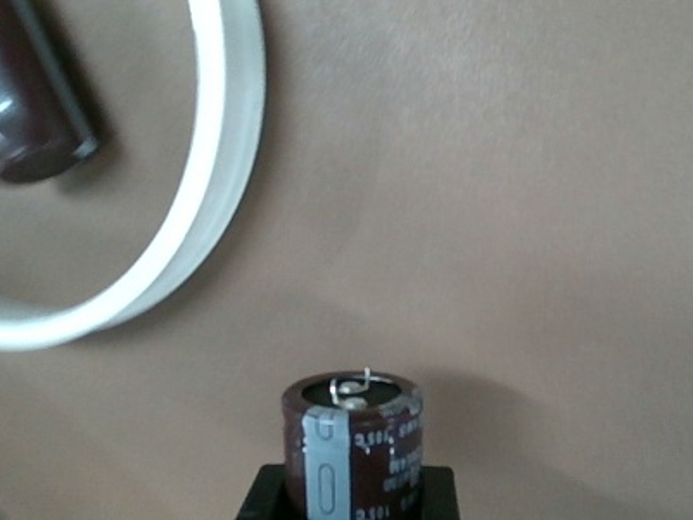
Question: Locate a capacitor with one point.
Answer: (353, 481)

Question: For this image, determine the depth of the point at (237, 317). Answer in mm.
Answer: 209

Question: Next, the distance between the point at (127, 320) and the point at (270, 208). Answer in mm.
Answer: 64

